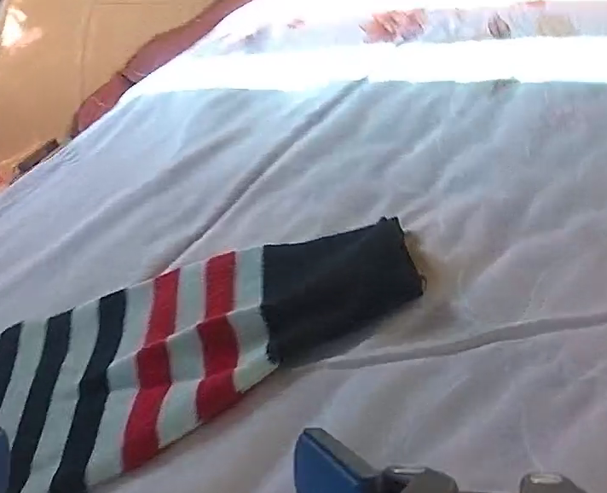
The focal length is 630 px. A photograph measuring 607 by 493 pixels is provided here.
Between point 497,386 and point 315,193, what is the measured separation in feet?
0.573

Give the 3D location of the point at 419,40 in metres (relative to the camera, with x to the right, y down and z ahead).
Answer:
(0.089, -0.149, 0.445)

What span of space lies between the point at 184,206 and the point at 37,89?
1423mm

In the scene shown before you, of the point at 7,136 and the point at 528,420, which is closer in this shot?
the point at 528,420

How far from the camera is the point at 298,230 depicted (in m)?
0.326

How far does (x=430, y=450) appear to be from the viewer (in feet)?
0.638

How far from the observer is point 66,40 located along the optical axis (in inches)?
62.88

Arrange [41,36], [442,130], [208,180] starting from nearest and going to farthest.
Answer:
[442,130] < [208,180] < [41,36]

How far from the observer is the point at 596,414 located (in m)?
0.181

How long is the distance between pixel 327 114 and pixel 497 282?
209mm

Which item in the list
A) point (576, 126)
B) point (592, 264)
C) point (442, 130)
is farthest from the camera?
point (442, 130)

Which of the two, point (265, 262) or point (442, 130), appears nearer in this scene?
point (265, 262)

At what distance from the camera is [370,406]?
0.217m

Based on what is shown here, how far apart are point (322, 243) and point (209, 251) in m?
0.080

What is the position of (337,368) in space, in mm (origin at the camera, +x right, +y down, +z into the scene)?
(13, 46, 238)

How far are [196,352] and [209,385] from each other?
0.021 m

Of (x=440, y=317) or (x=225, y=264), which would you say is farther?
(x=225, y=264)

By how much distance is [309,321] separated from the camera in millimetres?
260

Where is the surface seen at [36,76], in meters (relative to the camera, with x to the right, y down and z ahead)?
(-0.709, -0.479, 1.580)

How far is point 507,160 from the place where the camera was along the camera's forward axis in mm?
295

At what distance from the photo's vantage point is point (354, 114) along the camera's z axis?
1.308 ft

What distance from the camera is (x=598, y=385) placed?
188 mm

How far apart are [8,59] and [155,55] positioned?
405 millimetres
